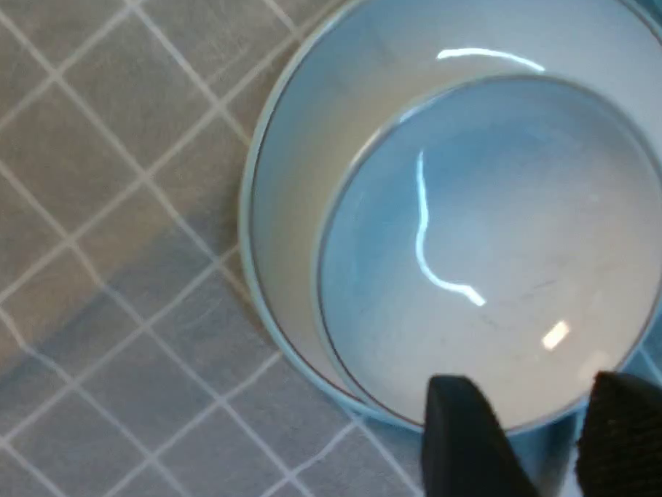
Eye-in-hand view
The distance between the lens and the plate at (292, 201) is 25 centimetres.
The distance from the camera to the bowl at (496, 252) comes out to 27 centimetres.
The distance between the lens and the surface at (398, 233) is 27 centimetres.
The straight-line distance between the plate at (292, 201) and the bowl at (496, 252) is 9 centimetres.
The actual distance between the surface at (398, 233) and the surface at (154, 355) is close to 11 centimetres.
